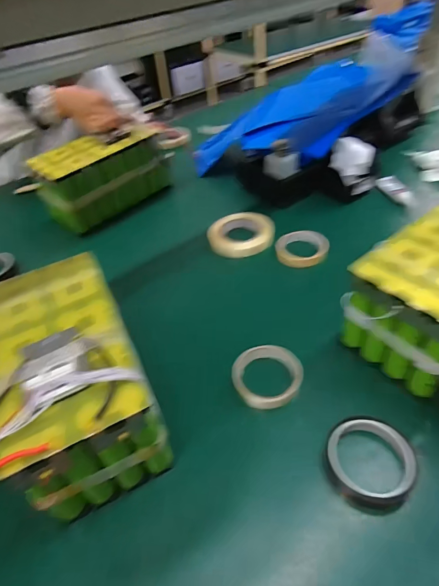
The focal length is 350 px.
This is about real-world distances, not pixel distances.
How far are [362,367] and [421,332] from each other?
117 millimetres

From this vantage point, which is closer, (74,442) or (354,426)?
(74,442)

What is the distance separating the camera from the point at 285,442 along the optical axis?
447 mm

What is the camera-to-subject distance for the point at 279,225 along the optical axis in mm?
815

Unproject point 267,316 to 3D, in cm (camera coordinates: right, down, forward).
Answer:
(8.2, 4.0, 60.9)

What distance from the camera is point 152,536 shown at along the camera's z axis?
0.370 meters

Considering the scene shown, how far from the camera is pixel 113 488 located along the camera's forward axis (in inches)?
15.98

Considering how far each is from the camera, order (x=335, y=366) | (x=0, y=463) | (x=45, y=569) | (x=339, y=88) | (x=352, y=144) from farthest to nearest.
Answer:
(x=339, y=88) > (x=352, y=144) > (x=335, y=366) > (x=45, y=569) > (x=0, y=463)

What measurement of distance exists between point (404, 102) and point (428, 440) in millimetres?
874

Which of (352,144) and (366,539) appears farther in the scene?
(352,144)

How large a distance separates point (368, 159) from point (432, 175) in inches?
6.85

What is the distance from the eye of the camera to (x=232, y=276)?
65.8 cm

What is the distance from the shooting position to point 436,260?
16.39 inches

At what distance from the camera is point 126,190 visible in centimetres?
80.7

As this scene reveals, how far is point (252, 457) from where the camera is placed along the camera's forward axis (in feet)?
1.426

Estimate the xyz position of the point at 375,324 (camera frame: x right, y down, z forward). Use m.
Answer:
(0.196, 0.039, 0.443)

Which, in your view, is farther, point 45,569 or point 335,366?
point 335,366

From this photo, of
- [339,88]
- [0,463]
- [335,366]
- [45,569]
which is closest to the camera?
[0,463]

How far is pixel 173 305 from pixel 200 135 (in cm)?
83.7

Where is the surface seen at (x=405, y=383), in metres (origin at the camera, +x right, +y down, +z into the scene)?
(0.239, 0.116, 0.455)

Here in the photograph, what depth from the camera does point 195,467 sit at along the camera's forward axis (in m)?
0.421

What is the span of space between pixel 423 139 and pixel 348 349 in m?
0.821

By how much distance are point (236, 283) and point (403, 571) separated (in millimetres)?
444
